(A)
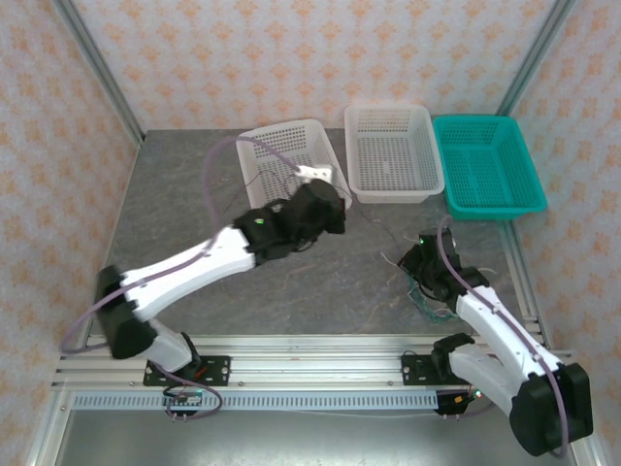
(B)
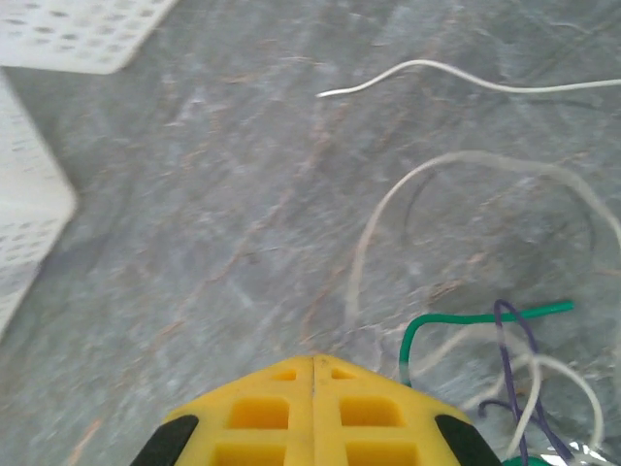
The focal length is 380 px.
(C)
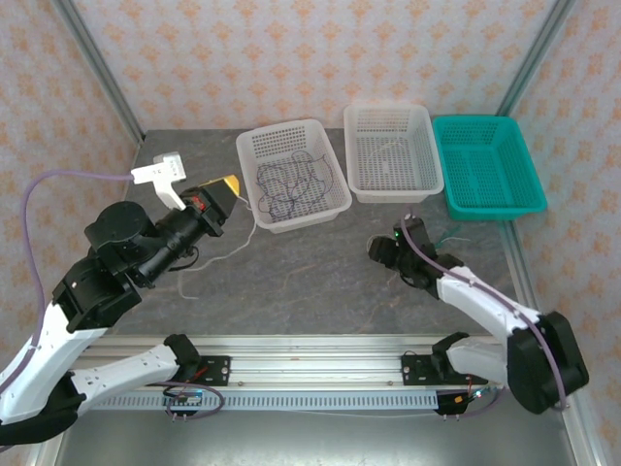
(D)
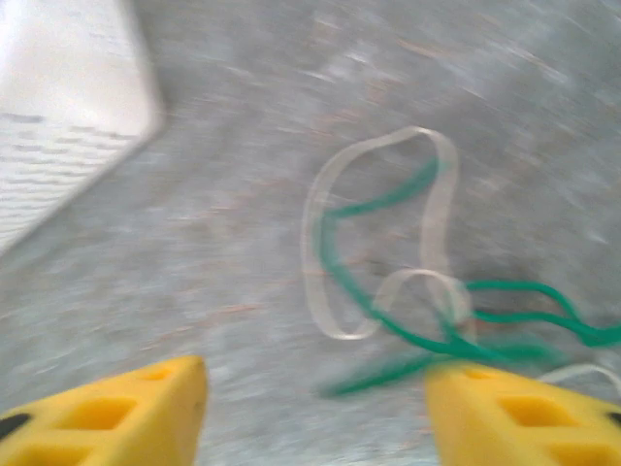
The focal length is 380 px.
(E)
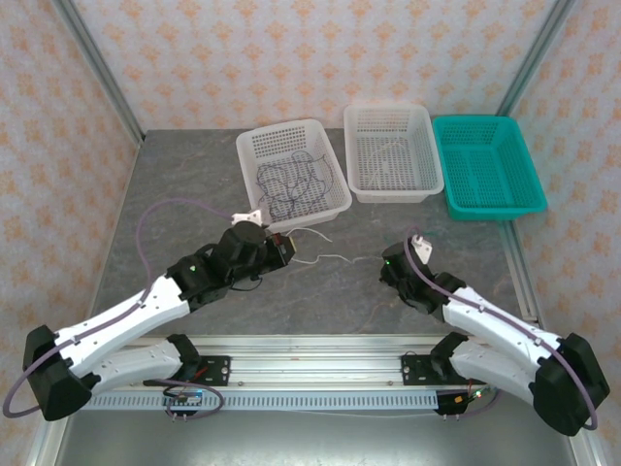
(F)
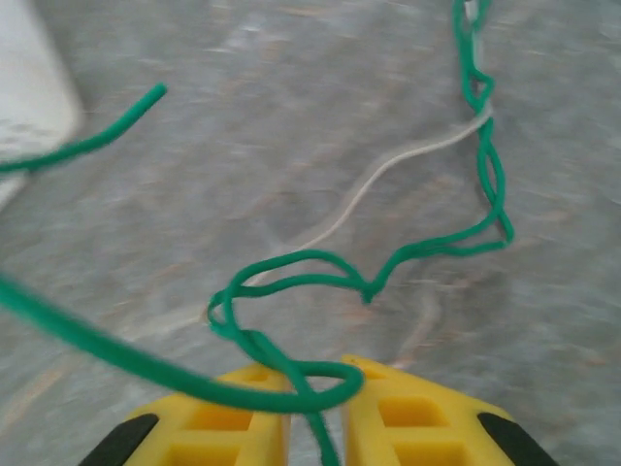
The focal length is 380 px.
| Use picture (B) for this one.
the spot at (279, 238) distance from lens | 19.5 centimetres. |
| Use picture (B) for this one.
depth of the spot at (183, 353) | 22.5 centimetres. |
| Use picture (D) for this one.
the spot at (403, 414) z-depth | 15.4 centimetres. |
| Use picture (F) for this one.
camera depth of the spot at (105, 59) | 25.0 centimetres. |
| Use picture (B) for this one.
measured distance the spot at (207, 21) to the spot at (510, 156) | 18.5 centimetres. |
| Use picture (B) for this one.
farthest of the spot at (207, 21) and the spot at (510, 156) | The spot at (207, 21). |
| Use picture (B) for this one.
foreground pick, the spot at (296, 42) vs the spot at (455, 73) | The spot at (455, 73). |
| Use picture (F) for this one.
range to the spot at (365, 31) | 18.2 centimetres. |
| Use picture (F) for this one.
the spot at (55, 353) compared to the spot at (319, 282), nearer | The spot at (319, 282). |
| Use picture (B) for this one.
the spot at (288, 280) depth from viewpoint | 19.1 centimetres. |
